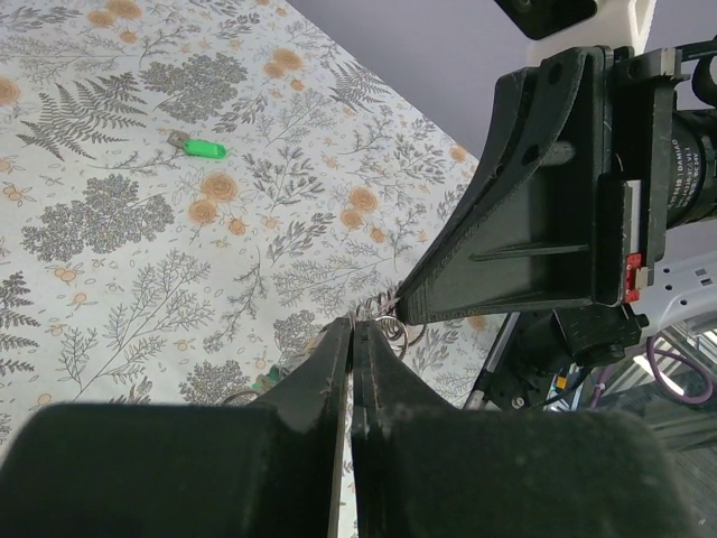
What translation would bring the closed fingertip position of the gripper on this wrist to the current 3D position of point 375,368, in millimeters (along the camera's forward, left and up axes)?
(-51, -7, -2)

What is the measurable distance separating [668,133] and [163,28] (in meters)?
0.629

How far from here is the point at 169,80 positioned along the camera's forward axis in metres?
0.540

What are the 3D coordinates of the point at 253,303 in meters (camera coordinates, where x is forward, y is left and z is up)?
(0.441, 0.109, -0.028)

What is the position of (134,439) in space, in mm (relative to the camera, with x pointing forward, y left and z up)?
(32, 17, -12)

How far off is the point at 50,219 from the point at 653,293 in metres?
0.580

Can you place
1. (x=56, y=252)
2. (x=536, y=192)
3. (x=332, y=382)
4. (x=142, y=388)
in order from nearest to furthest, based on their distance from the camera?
1. (x=332, y=382)
2. (x=536, y=192)
3. (x=142, y=388)
4. (x=56, y=252)

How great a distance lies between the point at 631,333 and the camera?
1.382 feet

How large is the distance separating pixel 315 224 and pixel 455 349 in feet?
0.728

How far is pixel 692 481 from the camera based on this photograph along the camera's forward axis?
1.911 ft

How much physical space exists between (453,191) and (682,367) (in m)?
0.459

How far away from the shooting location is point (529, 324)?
55.8 centimetres

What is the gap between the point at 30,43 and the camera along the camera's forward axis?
484 millimetres

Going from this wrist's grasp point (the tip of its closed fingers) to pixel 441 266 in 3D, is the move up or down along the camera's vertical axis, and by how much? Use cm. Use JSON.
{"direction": "up", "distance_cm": 2.2}

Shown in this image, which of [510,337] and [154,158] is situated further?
[510,337]

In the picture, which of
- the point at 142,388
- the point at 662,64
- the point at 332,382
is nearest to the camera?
the point at 332,382

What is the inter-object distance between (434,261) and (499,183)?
0.041m

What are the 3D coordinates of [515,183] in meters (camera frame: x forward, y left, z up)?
(0.168, -0.060, 0.035)

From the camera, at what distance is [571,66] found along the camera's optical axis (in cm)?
16.0

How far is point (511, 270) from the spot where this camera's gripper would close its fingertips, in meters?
0.077

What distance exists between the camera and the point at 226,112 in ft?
1.805

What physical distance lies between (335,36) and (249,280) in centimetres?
53.8

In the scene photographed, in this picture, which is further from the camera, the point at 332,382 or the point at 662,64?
the point at 662,64

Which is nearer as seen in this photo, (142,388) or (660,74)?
(660,74)

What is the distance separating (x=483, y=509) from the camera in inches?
1.14

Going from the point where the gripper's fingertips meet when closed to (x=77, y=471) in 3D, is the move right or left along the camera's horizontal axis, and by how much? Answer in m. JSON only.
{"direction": "left", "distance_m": 0.016}

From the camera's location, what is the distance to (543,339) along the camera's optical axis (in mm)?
507
